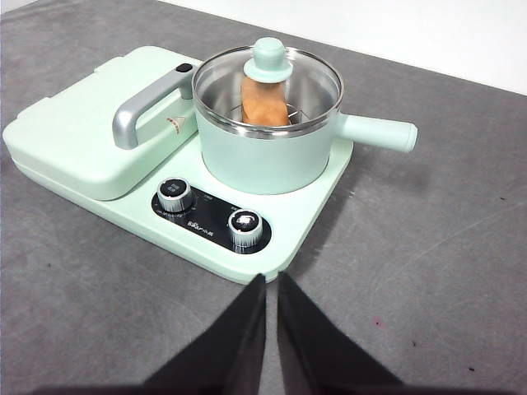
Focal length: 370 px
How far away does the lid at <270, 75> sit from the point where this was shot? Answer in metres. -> I'd say 0.366 metres.
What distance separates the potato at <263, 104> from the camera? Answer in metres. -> Maybe 0.382 metres.
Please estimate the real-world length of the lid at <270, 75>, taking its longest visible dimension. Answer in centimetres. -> Looks like 15.6 centimetres.
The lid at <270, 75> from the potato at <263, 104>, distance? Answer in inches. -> About 1.2 inches.
